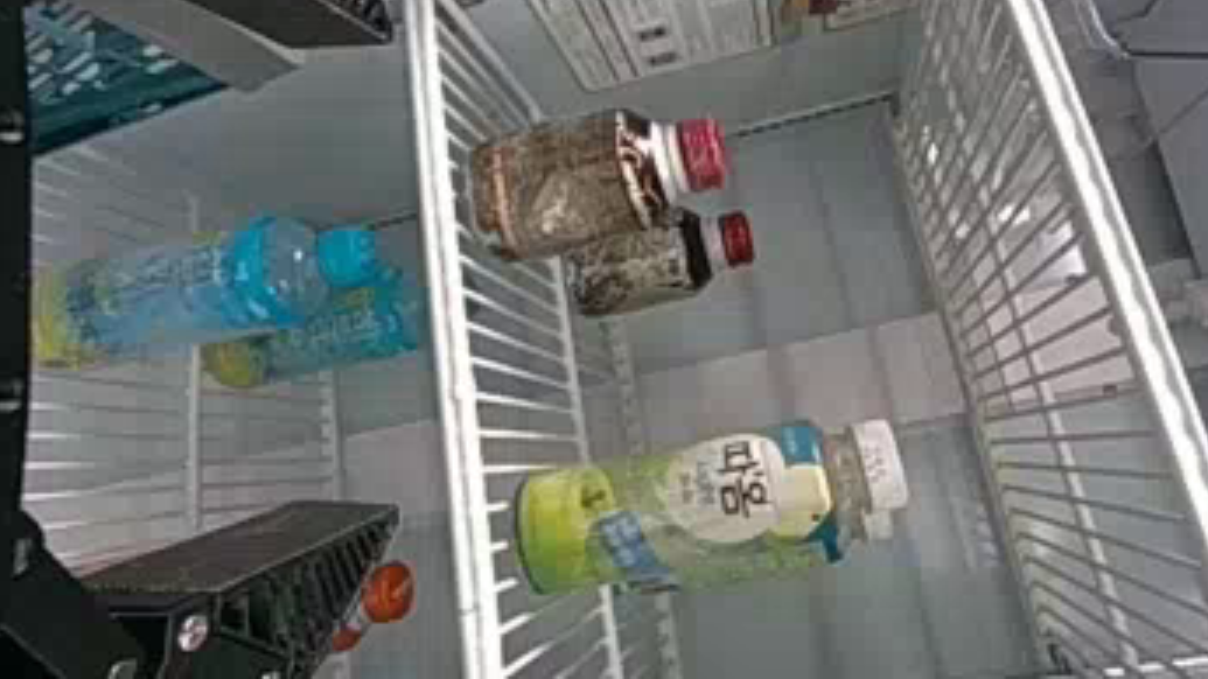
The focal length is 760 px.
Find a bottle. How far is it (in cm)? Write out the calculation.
Location: (744, 509)
Edge pixels: (518, 552), (903, 476)
Span in pixels = √((903 − 518)² + (552 − 476)²) = 392 px
Real span ≈ 17.7 cm
Distance from the camera = focal length × real span ÷ span in pixels = 760 × 17.7 ÷ 392 = 34.3 cm
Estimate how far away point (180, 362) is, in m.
0.540
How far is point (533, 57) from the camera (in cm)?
51.1
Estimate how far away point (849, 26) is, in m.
0.540
